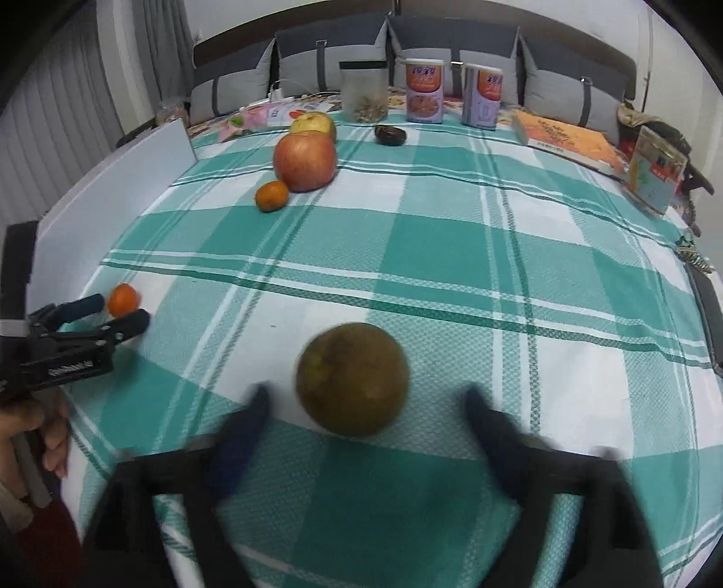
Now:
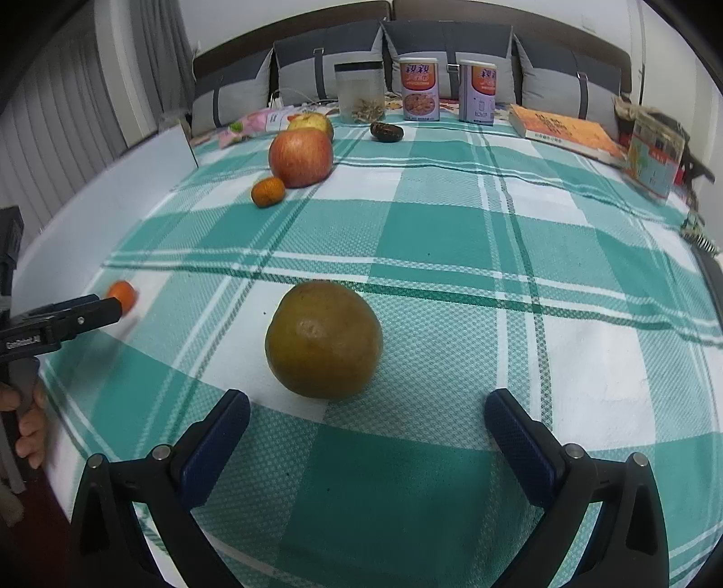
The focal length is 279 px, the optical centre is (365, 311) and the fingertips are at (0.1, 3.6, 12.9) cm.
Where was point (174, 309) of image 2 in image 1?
[180, 316]
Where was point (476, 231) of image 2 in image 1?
[476, 248]
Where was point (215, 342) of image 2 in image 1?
[225, 353]
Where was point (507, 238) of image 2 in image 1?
[506, 256]
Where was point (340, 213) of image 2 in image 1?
[345, 224]
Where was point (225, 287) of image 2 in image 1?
[231, 296]
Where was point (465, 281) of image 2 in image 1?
[465, 301]
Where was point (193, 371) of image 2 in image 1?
[204, 381]
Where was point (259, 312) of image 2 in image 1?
[267, 324]
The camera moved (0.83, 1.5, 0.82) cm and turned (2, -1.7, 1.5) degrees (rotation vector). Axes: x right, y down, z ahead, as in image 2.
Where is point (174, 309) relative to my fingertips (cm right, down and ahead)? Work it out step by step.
Same point in image 1: (180, 316)
Lens distortion: too large to triangulate
Estimated depth: about 16.9 cm
Right of the camera: about -14.0 cm
Down from the camera: about -0.1 cm
From the fingertips = (right, down, depth) - fingertips = (-14.0, -0.1, 16.9) - (0.1, 3.6, 12.9) = (-14.1, -3.7, 4.0) cm
Would closing now pinch that exact spot? no
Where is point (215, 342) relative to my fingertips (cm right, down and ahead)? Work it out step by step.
Same point in image 1: (225, 353)
Lens distortion: large, but it mostly cancels out here
Corrected for the turn = (225, 353) rotated by (-2, 1.7, -1.5) degrees = (236, 366)
Disparity in y = 366 - 342 = 24 px
Pixels from centre = 366 - 311 = 55 px
Depth = (focal length * move down - pixels from centre * move ahead) / disparity = (279 * 1.5 - 55 * 0.82) / 24 = (418.5 - 45.1) / 24 = 373.4 / 24 = 15.6 cm
Right of the camera: about -9.5 cm
Down from the camera: about 1.9 cm
From the fingertips = (right, down, depth) - fingertips = (-9.5, 1.9, 15.6) - (0.1, 3.6, 12.9) = (-9.6, -1.7, 2.7) cm
Would closing now pinch that exact spot? no
